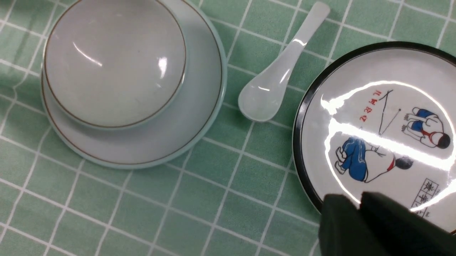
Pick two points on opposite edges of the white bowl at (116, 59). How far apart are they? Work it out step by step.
Real size ≈ 13.0 cm
Opposite edges: (43, 64), (186, 64)
Size in the image = 186 - 43 = 143 px
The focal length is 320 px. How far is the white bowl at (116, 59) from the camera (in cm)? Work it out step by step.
Distance from the camera = focal length × real size / size in the image = 320 × 13.0 / 143 = 29.1 cm
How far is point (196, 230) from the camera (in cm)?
31.3
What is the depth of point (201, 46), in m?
0.320
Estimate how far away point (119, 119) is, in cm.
28.5
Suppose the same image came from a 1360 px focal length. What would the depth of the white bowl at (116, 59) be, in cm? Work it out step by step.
Distance from the camera = focal length × real size / size in the image = 1360 × 13.0 / 143 = 123.6 cm
